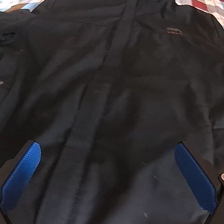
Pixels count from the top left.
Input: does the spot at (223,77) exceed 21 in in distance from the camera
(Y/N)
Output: N
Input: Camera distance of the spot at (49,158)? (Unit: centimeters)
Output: Around 14.4 cm.
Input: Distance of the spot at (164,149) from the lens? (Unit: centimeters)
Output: 15.4 cm or so.
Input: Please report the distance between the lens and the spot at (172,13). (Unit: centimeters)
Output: I'd estimate 31.2 cm.
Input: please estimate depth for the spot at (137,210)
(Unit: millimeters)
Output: Roughly 127 mm.
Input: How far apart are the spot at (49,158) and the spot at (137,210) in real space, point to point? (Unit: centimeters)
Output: roughly 9.4 cm
